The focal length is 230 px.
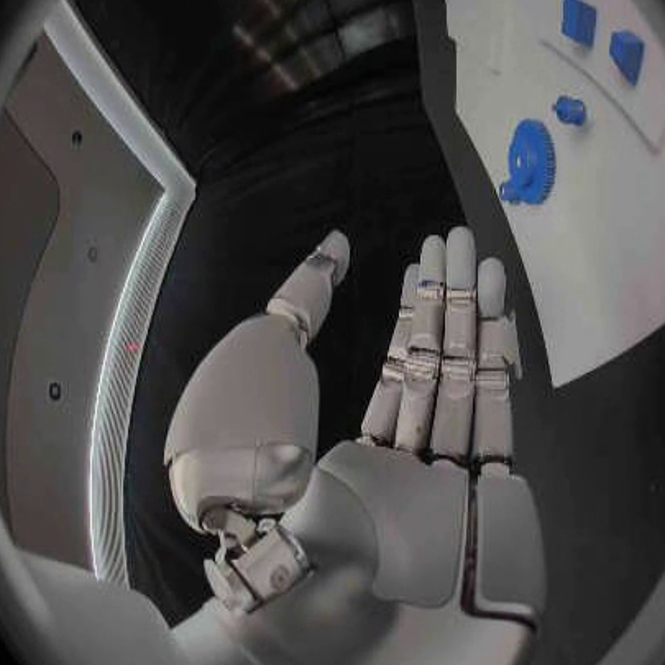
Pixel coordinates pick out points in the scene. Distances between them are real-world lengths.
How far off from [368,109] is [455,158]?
93.3 centimetres

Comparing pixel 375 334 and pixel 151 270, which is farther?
pixel 151 270

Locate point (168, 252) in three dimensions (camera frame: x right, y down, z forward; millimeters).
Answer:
(-1220, -453, 1378)

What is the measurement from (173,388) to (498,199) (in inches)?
55.43

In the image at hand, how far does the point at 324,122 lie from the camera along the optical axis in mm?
1066

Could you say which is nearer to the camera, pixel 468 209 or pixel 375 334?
pixel 468 209

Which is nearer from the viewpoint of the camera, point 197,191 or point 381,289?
point 381,289

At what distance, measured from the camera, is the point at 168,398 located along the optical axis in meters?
1.051

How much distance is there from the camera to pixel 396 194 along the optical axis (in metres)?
0.779

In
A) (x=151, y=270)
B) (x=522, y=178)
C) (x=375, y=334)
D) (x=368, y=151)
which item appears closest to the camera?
(x=522, y=178)

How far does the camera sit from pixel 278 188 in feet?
3.468

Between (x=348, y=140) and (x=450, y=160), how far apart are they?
0.766 meters

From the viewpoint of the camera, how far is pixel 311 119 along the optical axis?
1.081m

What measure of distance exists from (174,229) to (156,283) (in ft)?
1.141

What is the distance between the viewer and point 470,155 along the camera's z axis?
0.266 meters

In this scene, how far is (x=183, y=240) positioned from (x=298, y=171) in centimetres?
96.4

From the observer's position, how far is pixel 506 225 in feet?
0.675

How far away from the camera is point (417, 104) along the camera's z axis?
85.3 centimetres

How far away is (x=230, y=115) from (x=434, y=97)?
1.281 meters

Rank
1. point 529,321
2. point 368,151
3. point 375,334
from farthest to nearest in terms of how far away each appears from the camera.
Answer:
point 368,151, point 375,334, point 529,321

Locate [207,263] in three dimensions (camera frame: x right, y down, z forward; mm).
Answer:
(-711, -302, 1149)

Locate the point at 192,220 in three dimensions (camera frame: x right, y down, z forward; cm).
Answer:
(-101.5, -62.3, 137.4)

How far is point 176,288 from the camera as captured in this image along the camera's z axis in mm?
1247
